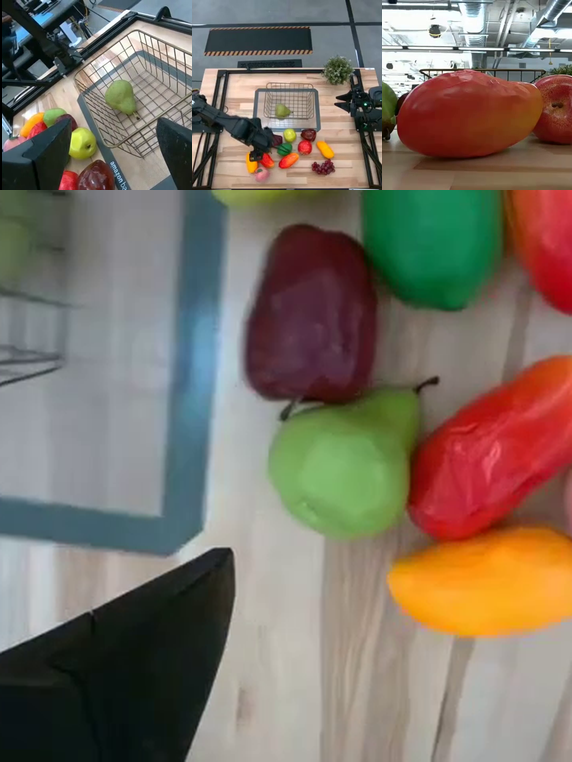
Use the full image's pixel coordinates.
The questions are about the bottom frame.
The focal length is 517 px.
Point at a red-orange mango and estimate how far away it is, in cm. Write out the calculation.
Pixel: (504, 443)
Opposite edges: (471, 403), (537, 487)
Apparent span = sqrt((537 - 471)**2 + (487 - 403)**2) = 107 px
Real span ~ 5.1 cm
Distance from the camera = focal length * real span / apparent span = 517 * 5.1 / 107 = 24.6 cm
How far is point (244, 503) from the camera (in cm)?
30.3
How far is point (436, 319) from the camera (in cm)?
28.1
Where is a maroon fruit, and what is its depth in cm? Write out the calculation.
Pixel: (312, 313)
Opposite edges: (307, 401), (316, 226)
Apparent span = sqrt((316 - 307)**2 + (401 - 226)**2) = 175 px
Real span ~ 8.0 cm
Distance from the camera = focal length * real span / apparent span = 517 * 8.0 / 175 = 23.6 cm
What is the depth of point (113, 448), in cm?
29.5
